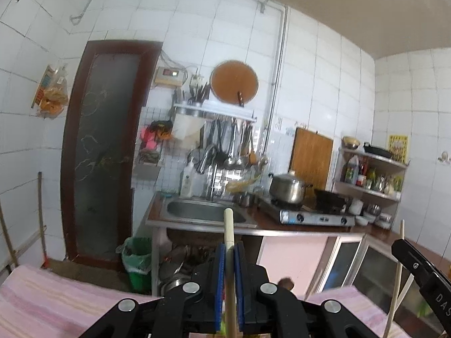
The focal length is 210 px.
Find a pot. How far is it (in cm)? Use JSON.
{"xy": [287, 189], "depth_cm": 126.4}
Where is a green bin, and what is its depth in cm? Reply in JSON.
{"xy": [138, 258], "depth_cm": 114.4}
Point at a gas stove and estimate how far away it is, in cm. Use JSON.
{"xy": [287, 214], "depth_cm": 118.6}
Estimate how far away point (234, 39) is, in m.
1.29
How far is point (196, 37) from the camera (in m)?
1.22
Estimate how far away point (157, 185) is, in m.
1.44
